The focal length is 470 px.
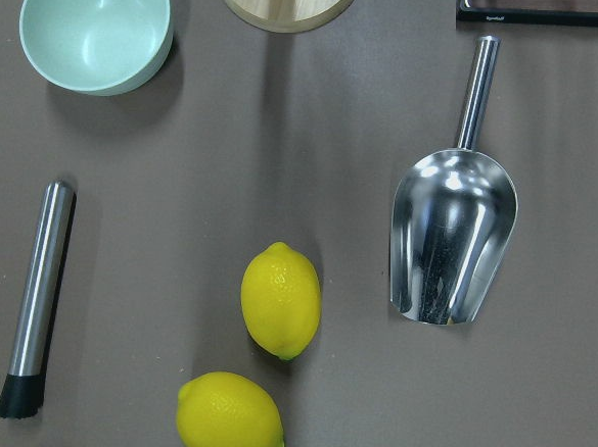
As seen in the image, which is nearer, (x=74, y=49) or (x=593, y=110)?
(x=593, y=110)

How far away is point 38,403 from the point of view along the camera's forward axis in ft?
1.380

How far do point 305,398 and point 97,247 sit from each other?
0.233m

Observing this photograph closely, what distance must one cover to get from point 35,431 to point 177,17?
1.330ft

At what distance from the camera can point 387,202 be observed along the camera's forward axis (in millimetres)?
422

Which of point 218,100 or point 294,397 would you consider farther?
point 218,100

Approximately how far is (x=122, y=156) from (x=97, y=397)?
0.721ft

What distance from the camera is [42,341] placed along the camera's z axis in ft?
1.383

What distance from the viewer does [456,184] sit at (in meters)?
0.378

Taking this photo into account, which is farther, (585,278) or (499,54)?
(499,54)

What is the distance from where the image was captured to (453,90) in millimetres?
428

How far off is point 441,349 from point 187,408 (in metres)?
0.213

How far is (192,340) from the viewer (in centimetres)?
42.4

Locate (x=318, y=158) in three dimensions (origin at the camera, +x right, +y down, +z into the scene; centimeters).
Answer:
(1.8, -6.0, 43.2)

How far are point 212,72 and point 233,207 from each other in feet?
0.435

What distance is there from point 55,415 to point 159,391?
0.319ft

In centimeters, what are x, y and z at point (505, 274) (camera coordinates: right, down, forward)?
(17.8, 4.4, 40.5)

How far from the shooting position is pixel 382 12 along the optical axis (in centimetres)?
44.3

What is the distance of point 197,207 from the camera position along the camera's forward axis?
437 mm

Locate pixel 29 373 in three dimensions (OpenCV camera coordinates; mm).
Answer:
(-232, 129, 413)

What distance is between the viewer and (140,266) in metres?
0.436
